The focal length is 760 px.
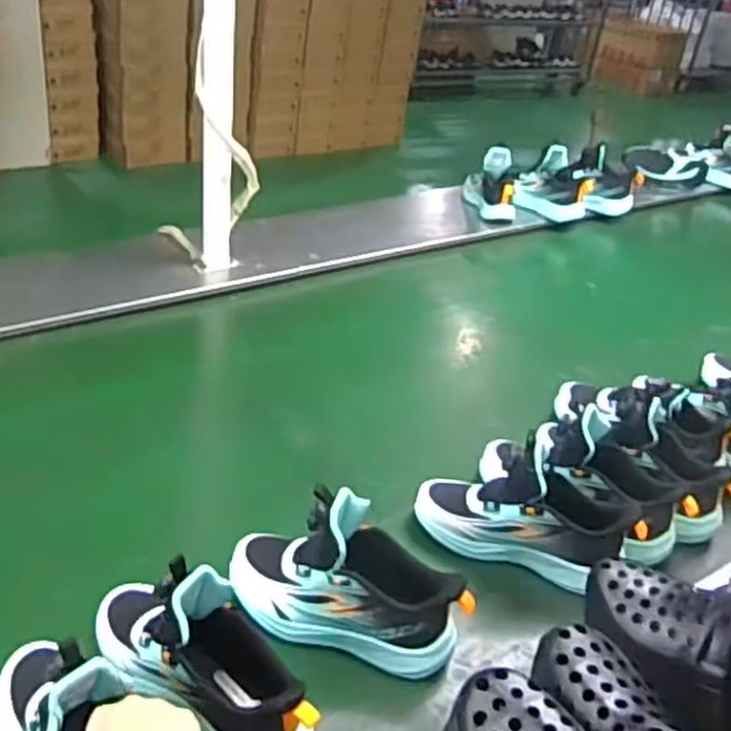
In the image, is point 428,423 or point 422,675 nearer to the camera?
point 422,675

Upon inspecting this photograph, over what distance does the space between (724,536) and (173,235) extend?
3.091 ft

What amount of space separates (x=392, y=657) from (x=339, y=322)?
705 mm

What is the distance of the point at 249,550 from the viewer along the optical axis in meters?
0.732

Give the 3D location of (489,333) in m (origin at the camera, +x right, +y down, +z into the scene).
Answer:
(0.208, -0.060, 1.333)

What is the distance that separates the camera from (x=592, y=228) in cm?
169.4

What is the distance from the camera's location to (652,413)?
2.902 ft

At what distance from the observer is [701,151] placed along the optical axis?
196.5cm

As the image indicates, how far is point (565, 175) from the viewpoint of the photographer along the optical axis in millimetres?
1645

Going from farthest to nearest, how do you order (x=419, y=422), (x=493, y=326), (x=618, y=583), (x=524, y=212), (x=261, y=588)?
(x=524, y=212)
(x=493, y=326)
(x=419, y=422)
(x=261, y=588)
(x=618, y=583)

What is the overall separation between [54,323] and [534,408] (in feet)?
2.354

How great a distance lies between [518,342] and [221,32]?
26.83 inches

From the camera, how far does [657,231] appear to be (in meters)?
1.975

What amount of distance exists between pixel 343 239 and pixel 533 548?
970 millimetres

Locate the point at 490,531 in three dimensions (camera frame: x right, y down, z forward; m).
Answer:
(0.124, 0.166, 0.807)

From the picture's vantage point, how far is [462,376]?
1.234 metres

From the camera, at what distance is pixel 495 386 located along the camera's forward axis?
120.8 cm

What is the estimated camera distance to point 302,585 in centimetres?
70.0

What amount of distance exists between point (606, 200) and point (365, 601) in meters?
1.212

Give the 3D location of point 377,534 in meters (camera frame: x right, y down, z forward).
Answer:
(0.008, 0.150, 0.704)

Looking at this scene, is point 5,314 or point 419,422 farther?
point 5,314

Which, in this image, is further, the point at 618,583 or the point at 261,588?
the point at 261,588

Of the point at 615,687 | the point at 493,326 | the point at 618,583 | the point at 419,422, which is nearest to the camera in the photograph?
the point at 615,687
